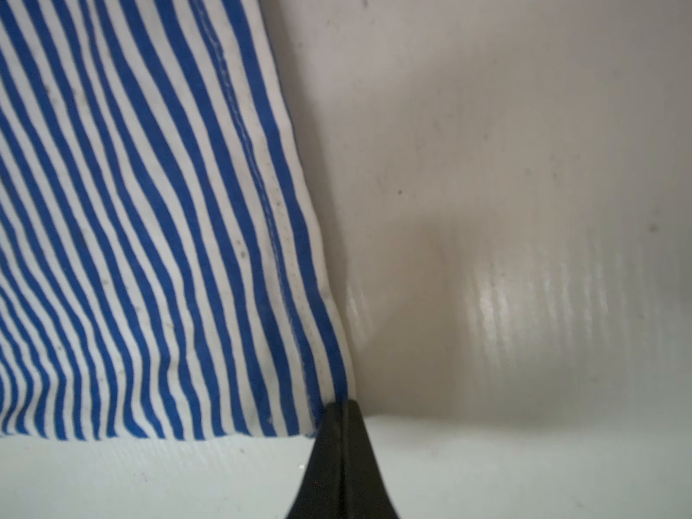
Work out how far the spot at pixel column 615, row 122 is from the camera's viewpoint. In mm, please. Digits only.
68
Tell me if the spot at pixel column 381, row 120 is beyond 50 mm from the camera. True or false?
True.
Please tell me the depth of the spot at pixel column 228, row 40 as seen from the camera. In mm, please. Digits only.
69
